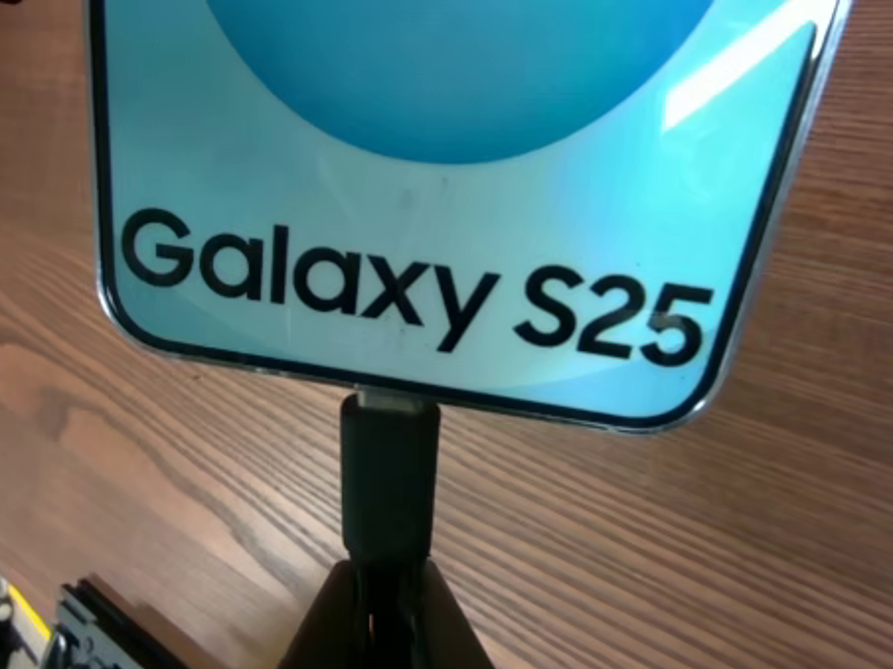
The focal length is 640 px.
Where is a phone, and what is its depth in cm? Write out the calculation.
Position in the image: (439, 194)
Endpoints: (97, 216), (775, 216)
Size in the image = 775 - 97 = 678 px
True size ≈ 6.9 cm
Distance = focal length × true size / size in the image = 640 × 6.9 / 678 = 6.5 cm
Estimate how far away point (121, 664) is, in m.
0.416
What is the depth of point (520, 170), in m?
0.061
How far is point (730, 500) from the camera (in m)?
0.253
